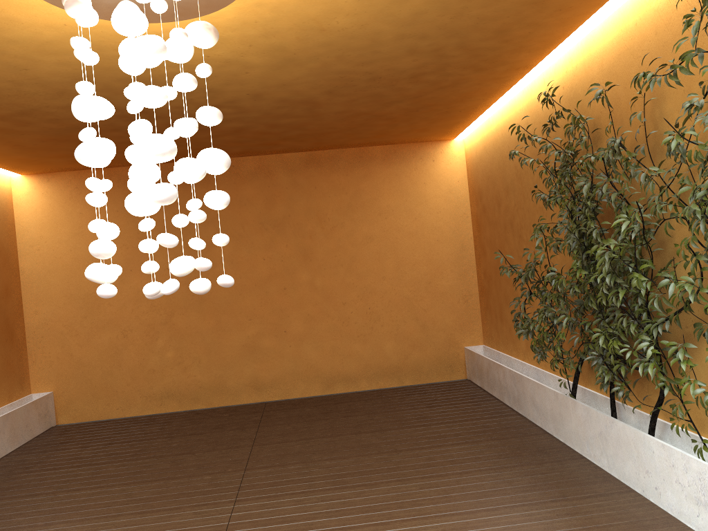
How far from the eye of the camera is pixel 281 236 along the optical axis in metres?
7.52

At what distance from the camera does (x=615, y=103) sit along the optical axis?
4020 mm

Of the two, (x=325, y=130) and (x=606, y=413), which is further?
(x=325, y=130)

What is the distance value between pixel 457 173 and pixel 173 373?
4.27 meters

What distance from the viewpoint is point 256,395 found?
7478mm

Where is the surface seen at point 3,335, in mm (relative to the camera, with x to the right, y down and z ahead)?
(-3863, 774, 6764)

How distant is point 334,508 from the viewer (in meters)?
3.91

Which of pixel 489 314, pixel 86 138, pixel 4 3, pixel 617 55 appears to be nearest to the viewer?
pixel 86 138

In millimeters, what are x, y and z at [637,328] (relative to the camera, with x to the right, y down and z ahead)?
(1720, 379, 3717)

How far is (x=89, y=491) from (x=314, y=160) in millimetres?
4441

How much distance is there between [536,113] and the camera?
17.5 feet

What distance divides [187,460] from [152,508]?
108cm

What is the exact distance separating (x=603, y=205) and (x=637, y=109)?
759 mm

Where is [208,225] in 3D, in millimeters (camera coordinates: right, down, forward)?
(-1769, -492, 7453)

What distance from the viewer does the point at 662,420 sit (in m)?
3.82

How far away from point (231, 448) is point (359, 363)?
2.40 m

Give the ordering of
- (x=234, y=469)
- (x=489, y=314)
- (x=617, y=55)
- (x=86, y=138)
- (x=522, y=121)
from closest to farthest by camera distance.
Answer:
1. (x=86, y=138)
2. (x=617, y=55)
3. (x=234, y=469)
4. (x=522, y=121)
5. (x=489, y=314)

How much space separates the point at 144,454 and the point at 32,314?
9.18ft

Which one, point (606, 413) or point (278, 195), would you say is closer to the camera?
point (606, 413)

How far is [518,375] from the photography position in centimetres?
570

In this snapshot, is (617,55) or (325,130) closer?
(617,55)

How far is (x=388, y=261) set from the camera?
7617 mm

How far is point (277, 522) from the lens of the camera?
12.4 ft
